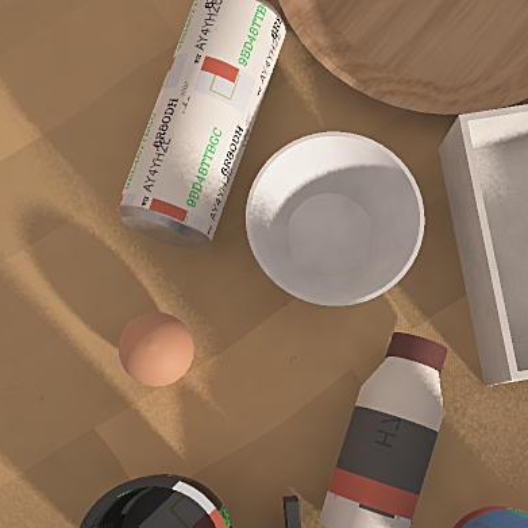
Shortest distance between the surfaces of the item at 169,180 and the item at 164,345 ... 39 millimetres
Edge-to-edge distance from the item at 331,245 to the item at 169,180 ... 15 millimetres
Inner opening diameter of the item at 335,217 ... 88 millimetres
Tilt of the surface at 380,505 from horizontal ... 5 degrees
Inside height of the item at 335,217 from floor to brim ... 37 millimetres
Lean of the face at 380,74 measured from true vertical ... 58 degrees
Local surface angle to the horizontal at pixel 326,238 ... 0 degrees
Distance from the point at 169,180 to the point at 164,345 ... 84 millimetres
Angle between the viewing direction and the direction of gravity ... 12 degrees
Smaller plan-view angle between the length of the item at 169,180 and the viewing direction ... 19 degrees
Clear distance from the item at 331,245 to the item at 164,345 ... 52 millimetres
